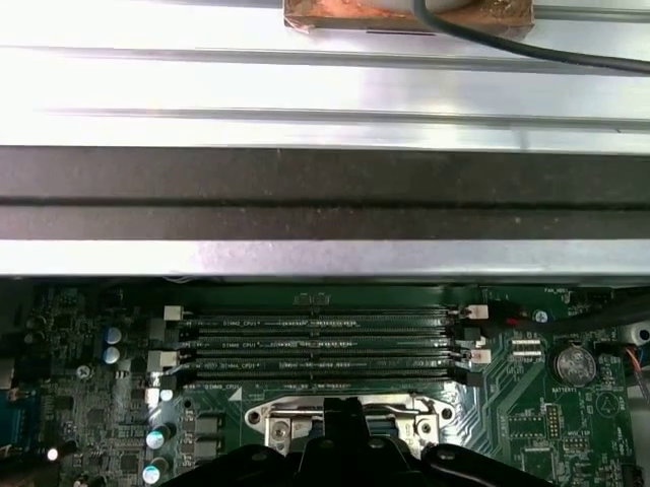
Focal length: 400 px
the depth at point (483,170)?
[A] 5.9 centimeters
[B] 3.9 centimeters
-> A
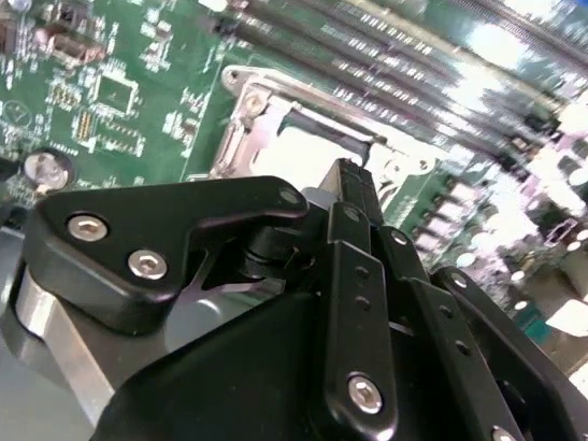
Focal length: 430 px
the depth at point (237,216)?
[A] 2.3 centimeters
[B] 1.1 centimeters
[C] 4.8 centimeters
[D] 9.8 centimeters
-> D
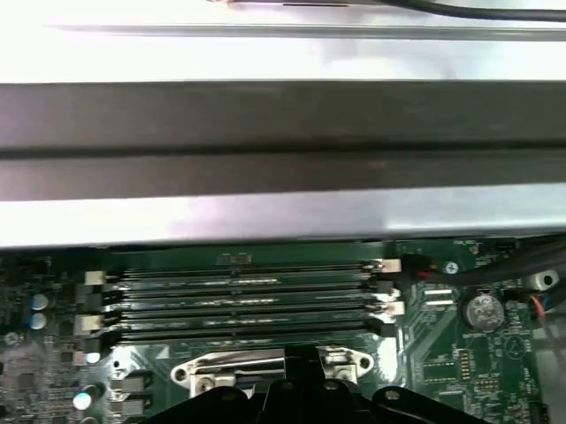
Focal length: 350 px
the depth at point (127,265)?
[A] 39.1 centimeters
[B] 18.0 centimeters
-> B
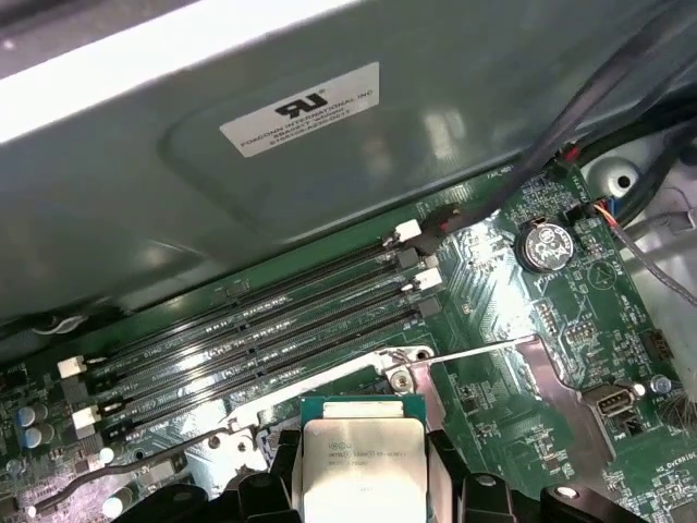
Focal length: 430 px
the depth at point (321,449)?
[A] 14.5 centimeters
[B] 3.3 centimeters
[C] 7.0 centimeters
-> A
